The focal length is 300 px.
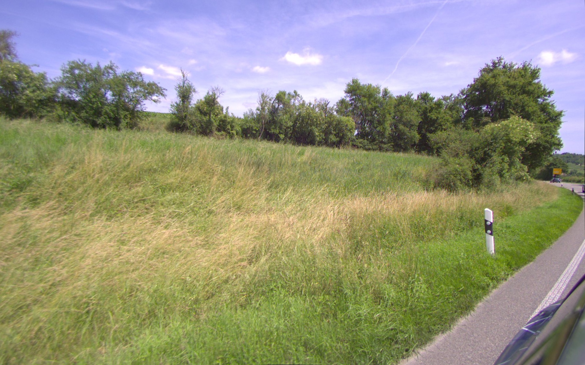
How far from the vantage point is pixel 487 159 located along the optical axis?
58.5 ft

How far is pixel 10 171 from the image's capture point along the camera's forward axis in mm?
6019

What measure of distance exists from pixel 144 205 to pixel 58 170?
180 cm

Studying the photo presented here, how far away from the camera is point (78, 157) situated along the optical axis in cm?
649

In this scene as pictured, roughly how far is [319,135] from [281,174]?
83.3ft

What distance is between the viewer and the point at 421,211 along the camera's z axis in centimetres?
857

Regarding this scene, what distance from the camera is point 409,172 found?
1696 cm

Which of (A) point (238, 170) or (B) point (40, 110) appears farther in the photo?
(B) point (40, 110)

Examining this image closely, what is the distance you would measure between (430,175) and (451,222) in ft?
32.7

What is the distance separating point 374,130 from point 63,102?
1380 inches

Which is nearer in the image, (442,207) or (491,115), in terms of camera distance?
(442,207)

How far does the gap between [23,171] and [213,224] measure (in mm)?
3837

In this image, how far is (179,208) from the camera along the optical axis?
7.19 meters

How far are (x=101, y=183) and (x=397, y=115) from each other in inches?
1862

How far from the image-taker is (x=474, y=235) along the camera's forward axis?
8077 mm

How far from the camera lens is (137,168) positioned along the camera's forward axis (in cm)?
800

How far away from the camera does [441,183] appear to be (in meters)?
17.1

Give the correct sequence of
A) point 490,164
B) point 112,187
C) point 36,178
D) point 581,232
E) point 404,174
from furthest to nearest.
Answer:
point 490,164 > point 404,174 > point 581,232 > point 112,187 > point 36,178

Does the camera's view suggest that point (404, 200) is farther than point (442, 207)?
No

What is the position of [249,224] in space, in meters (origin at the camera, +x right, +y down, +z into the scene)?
(-0.85, 0.96, 6.66)

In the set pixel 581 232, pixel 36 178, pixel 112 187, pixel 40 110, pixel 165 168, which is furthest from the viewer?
pixel 40 110

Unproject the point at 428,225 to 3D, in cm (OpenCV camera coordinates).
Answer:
(372, 119, 802)

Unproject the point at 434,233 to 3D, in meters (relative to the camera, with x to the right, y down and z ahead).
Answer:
(3.95, 1.41, 8.18)
